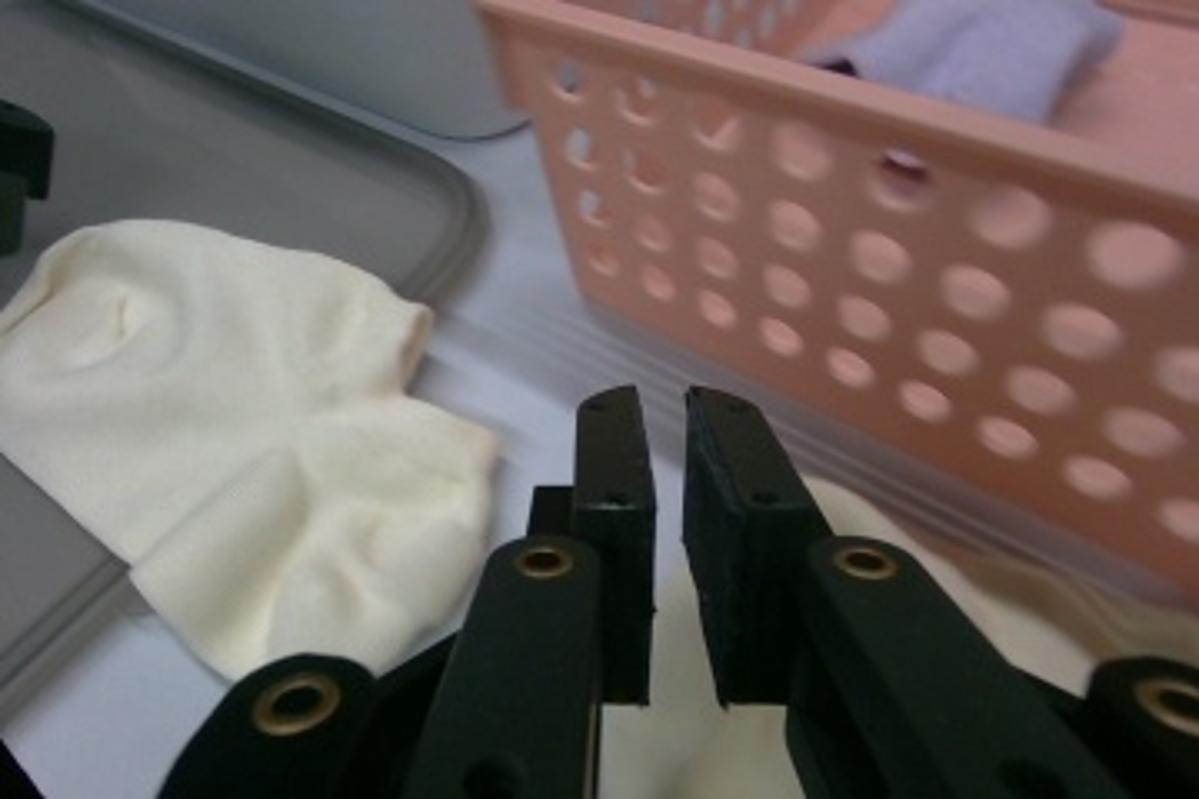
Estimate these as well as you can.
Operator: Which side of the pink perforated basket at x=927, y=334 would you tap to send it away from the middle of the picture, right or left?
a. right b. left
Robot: b. left
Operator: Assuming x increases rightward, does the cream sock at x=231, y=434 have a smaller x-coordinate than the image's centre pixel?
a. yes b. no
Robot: a. yes
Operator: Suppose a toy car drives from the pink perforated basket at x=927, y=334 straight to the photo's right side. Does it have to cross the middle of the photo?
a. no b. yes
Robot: a. no
